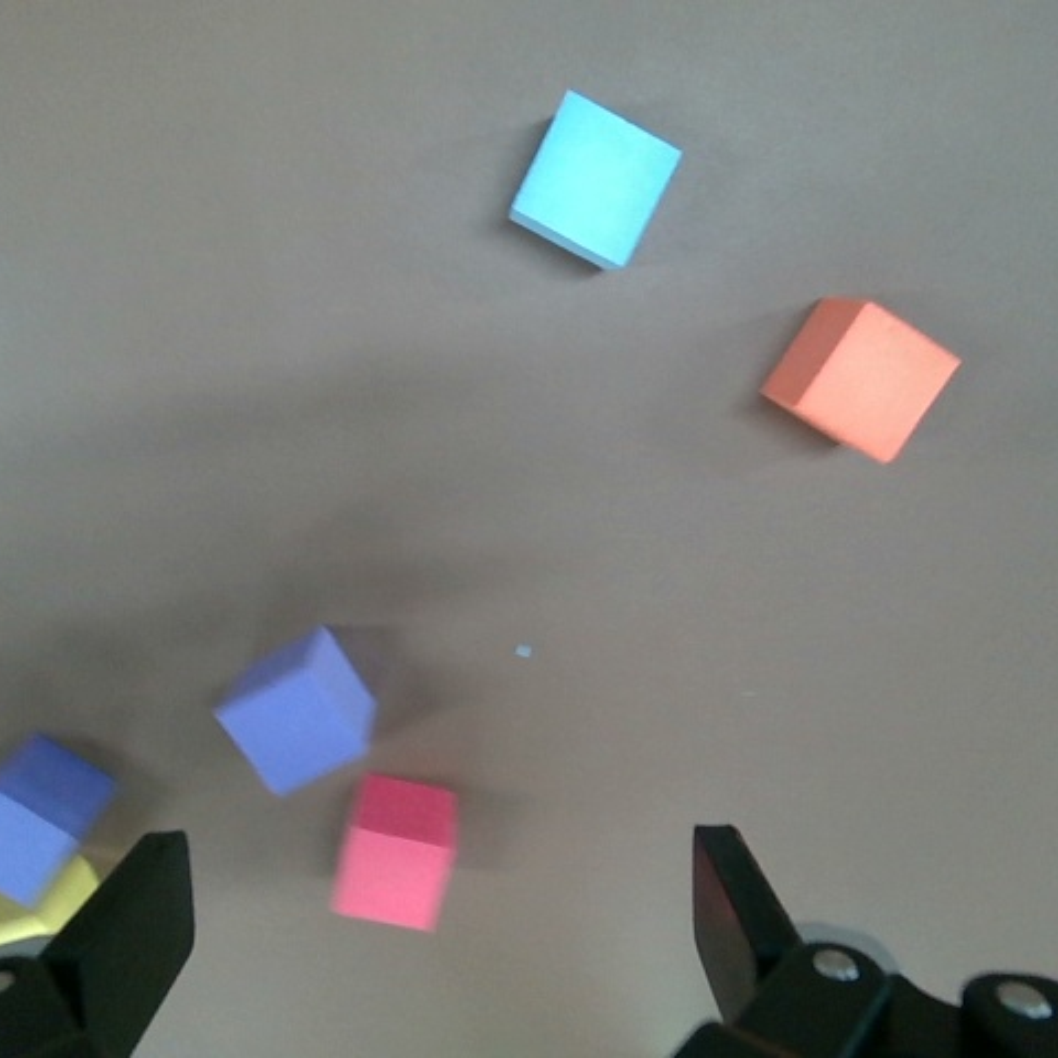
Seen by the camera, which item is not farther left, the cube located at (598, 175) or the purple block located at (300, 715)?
the cube
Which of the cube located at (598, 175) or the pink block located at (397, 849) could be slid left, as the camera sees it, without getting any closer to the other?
the pink block
